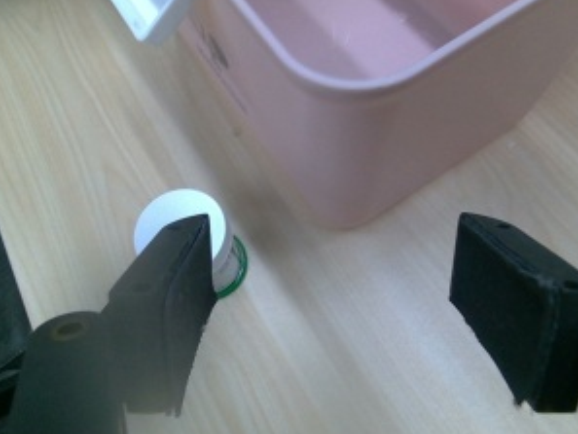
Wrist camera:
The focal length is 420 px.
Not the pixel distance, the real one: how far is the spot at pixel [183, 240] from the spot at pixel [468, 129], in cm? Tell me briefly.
Somewhere around 15 cm.
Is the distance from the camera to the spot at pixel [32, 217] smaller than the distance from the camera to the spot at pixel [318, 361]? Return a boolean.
False
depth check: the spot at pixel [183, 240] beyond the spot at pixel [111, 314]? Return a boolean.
True
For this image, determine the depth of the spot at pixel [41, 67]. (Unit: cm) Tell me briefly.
Looks like 30 cm.
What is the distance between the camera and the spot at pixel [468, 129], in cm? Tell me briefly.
I'd say 19 cm.
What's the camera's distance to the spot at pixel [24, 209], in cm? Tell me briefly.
Roughly 26 cm.
